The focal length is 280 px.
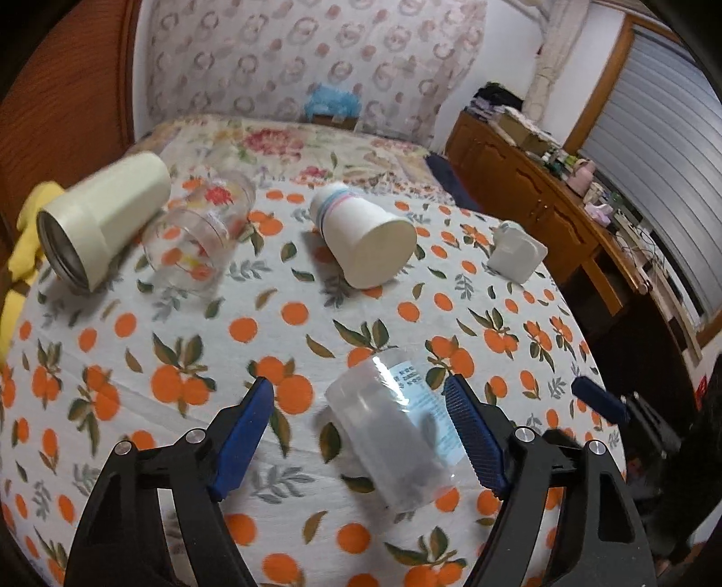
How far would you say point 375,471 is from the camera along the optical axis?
0.411 feet

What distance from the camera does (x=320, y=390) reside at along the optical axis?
0.177 meters

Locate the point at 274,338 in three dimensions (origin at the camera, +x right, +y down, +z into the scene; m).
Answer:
(-0.061, 0.022, 0.190)

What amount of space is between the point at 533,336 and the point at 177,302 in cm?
34.9

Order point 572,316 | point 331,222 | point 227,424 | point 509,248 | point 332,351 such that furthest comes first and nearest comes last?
point 572,316 > point 509,248 > point 331,222 > point 332,351 > point 227,424

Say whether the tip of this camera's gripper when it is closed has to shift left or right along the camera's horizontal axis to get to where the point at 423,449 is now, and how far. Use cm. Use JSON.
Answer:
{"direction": "right", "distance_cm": 3.0}

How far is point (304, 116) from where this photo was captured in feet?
5.143

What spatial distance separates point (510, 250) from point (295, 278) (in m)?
0.249

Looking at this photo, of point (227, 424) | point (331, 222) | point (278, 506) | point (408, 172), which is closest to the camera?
point (227, 424)

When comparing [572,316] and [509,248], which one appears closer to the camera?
[509,248]

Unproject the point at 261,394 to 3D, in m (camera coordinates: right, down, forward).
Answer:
(-0.038, 0.034, 0.099)

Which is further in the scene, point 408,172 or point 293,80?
point 293,80

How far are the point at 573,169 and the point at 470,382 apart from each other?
68.59 inches

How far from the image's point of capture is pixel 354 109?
1557 mm

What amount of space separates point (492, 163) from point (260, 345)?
187.9cm

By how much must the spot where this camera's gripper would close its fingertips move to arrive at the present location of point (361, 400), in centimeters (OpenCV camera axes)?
(0.1, 1.2, 0.3)

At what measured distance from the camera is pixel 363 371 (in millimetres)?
137

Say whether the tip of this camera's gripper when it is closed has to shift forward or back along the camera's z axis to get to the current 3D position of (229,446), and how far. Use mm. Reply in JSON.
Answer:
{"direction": "back", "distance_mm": 63}

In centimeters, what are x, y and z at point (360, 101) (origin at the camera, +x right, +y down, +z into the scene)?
(-0.2, -146.8, 158.9)

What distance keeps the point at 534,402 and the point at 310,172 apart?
0.914 meters

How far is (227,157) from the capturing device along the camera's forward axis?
0.799 meters

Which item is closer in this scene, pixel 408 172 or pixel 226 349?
pixel 226 349

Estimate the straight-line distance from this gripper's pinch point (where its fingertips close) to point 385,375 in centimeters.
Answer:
1.4

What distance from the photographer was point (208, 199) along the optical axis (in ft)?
0.571

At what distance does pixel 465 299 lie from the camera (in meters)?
0.269

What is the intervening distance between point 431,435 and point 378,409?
0.029 m

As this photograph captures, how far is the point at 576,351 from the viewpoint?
11.09 inches
